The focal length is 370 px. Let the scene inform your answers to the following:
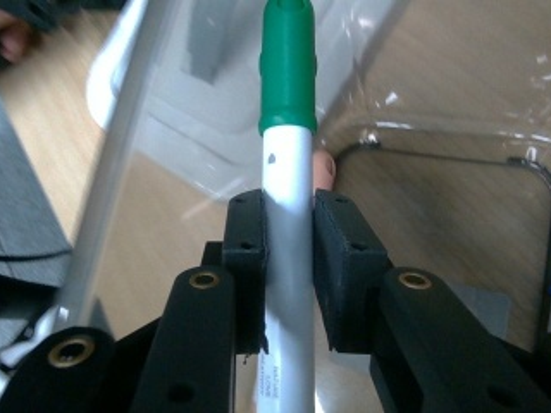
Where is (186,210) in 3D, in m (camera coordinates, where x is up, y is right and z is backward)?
(-0.003, -0.055, -0.227)

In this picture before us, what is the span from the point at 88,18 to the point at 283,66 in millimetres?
254

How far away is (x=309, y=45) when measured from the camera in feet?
0.375

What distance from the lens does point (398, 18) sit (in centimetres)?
20.9

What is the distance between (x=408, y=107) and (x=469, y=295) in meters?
0.097

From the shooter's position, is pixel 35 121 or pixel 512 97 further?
pixel 35 121

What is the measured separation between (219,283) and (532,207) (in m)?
0.164

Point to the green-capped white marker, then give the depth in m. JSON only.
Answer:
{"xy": [286, 129], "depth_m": 0.105}

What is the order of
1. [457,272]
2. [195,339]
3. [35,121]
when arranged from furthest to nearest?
[35,121], [457,272], [195,339]

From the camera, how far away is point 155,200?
0.770ft

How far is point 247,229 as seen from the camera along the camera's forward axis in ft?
0.283

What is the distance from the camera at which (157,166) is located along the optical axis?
0.778 ft

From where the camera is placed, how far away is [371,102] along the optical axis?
0.206 metres

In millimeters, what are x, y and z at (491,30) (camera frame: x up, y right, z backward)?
(89, 108, -194)

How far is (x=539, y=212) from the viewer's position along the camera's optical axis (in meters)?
0.175

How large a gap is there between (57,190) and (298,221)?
0.233 m

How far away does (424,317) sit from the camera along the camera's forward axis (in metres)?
0.064

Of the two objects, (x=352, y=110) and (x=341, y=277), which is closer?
(x=341, y=277)
